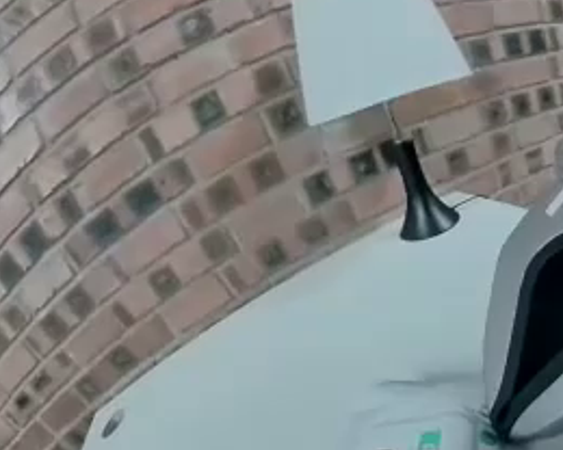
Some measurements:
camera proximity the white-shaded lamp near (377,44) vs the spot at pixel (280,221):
The white-shaded lamp near (377,44).
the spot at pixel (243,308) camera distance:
58.0 cm.
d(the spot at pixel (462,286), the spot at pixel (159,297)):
47.9 cm.
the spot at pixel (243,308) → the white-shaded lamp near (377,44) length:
43.2 cm.
